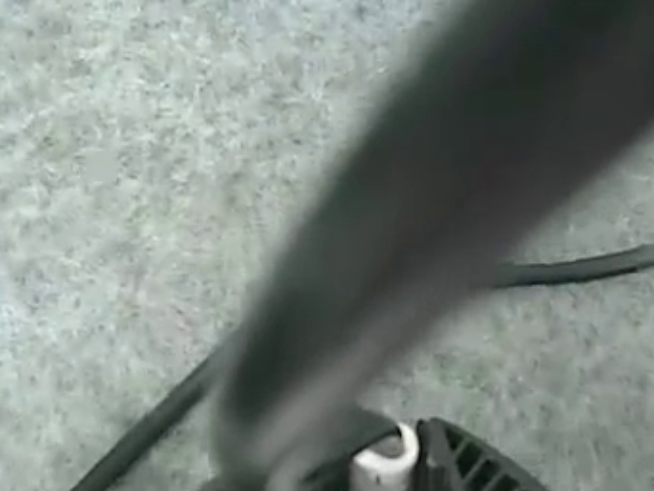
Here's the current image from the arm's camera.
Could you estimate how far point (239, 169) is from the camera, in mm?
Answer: approximately 213 millimeters
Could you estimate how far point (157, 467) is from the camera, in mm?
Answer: approximately 189 millimeters
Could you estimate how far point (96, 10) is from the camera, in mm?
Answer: approximately 241 millimeters
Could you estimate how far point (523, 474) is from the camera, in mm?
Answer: approximately 109 millimeters
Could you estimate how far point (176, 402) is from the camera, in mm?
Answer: approximately 192 millimeters
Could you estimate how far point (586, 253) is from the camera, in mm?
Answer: approximately 185 millimeters
